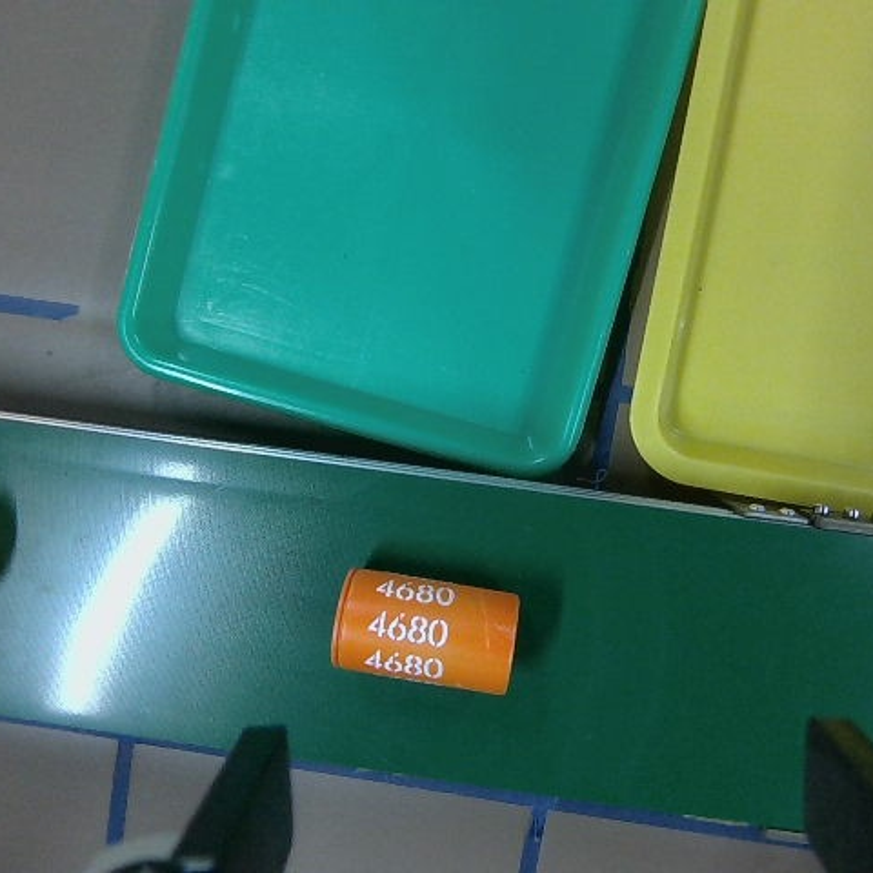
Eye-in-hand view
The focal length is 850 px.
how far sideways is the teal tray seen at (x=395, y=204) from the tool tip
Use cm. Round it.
left: 6

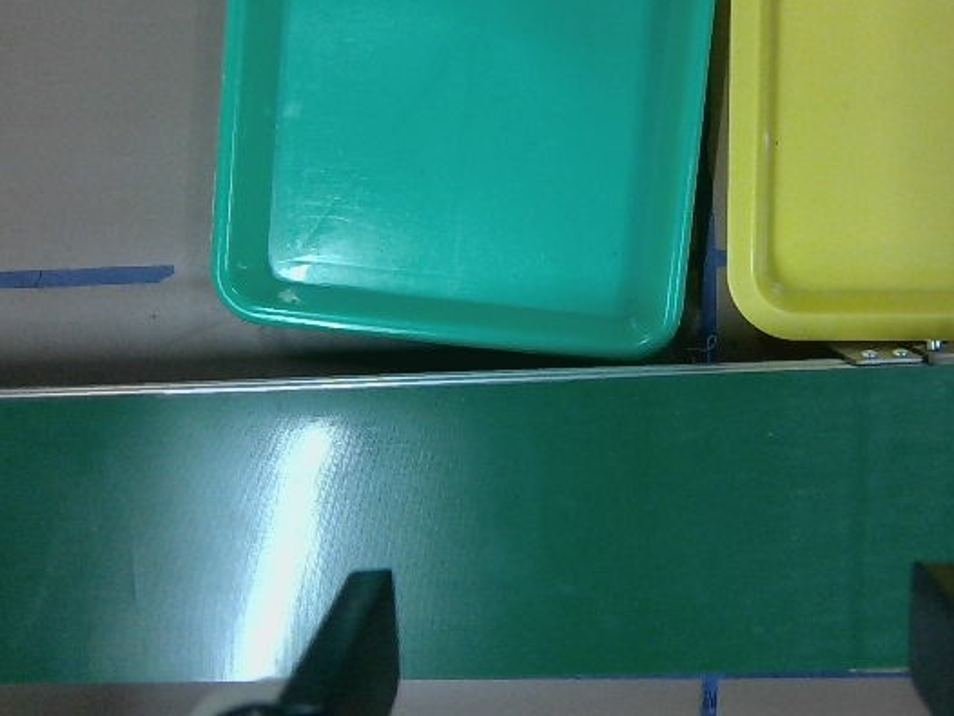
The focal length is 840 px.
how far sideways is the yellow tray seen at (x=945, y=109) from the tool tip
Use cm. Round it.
right: 18

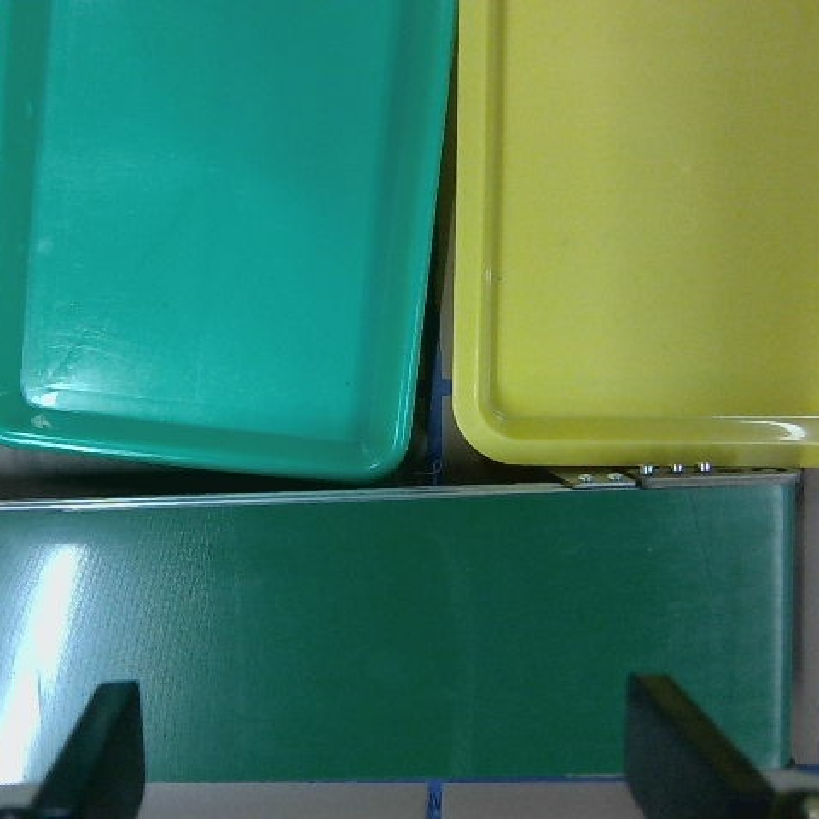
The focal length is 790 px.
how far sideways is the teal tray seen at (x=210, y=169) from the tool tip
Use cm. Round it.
left: 8

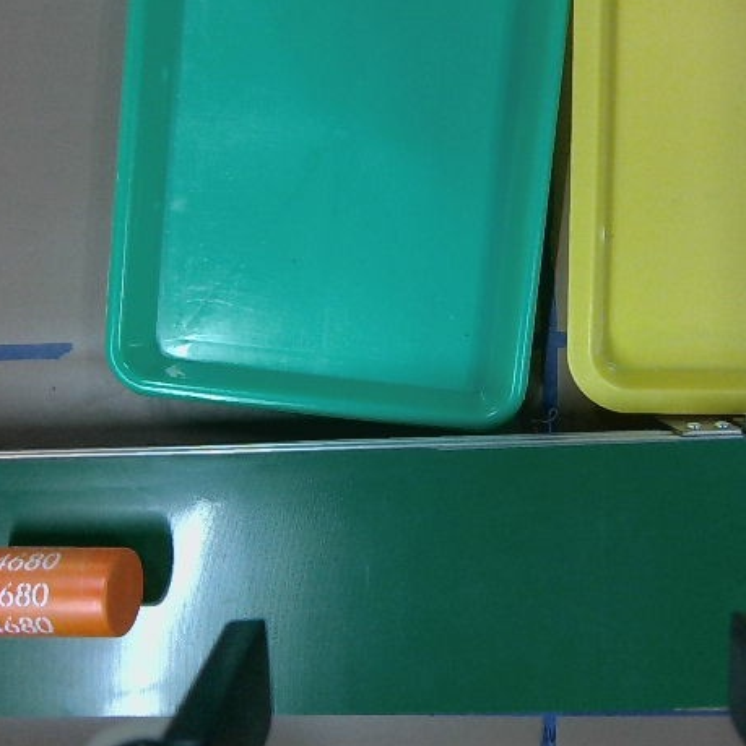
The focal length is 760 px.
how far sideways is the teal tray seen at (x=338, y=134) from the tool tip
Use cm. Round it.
left: 7

